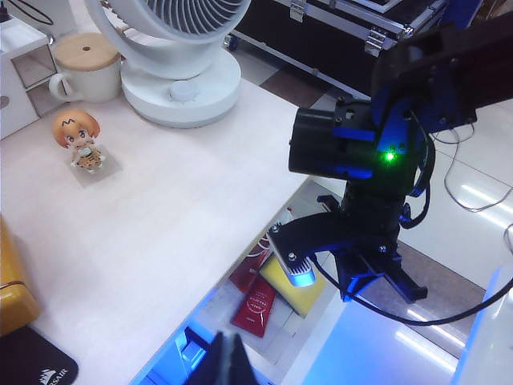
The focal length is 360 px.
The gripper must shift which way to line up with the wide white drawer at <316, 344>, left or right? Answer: right
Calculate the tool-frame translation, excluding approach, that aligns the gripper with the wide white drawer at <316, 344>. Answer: right by 7.1 centimeters, down by 29.9 centimeters
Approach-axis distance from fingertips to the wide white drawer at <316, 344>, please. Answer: 23.8 centimeters
